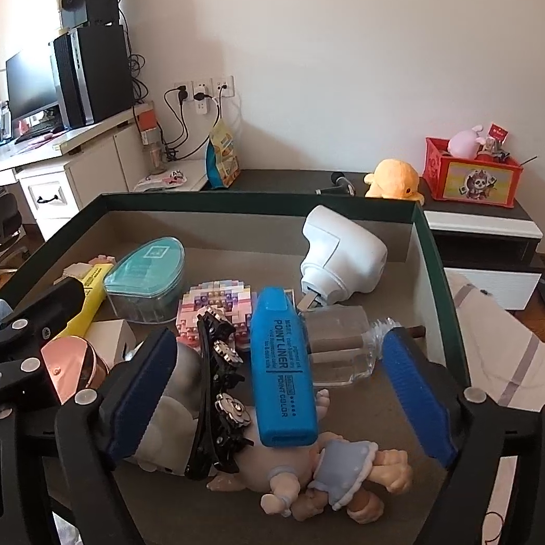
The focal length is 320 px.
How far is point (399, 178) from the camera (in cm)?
88.8
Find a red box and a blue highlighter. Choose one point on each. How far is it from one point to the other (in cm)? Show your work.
Red box: at (484, 179), depth ≈ 89.0 cm
Blue highlighter: at (282, 377), depth ≈ 11.8 cm
Gap across the image ≈ 74.1 cm
Depth gap = 89.0 - 11.8 = 77.2 cm
Distance = √(gap across the image² + depth gap²) = √(74.1² + 77.2²) = 107.0 cm
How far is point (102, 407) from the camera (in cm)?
6.5
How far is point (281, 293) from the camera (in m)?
0.18
